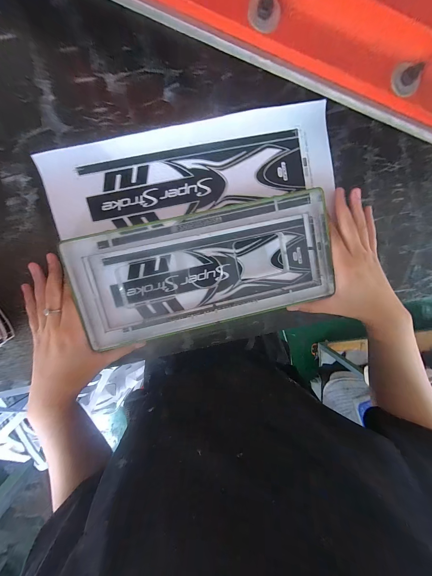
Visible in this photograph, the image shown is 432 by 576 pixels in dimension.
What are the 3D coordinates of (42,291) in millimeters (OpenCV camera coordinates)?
(-200, 4, 250)

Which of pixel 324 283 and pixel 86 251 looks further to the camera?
pixel 324 283

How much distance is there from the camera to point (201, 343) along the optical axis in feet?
0.977

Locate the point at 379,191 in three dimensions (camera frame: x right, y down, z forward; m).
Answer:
(0.219, -0.129, 0.290)

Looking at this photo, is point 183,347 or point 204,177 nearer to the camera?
point 204,177

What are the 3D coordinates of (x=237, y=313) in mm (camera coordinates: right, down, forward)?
(27, 33, 281)

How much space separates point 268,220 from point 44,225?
0.270 m

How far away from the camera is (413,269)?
12.30 inches

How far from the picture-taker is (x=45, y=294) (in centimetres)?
24.8

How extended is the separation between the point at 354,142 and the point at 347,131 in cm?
1.7

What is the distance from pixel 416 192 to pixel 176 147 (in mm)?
324

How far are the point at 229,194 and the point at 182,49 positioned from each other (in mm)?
162

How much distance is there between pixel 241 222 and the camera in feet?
0.881

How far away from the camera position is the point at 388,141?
0.279 metres

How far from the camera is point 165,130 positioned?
24.5cm

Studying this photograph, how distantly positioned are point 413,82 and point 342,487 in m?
0.546

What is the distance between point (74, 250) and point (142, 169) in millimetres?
123

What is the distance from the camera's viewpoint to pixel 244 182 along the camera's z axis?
0.268 meters

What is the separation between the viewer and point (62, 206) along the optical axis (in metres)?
0.252

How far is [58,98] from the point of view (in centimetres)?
24.2

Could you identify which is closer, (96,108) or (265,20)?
(265,20)
